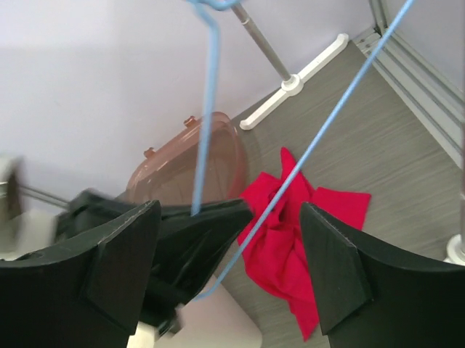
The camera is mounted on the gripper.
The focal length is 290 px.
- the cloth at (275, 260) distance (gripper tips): 0.42 meters.
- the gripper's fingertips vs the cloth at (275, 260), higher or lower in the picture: Higher.
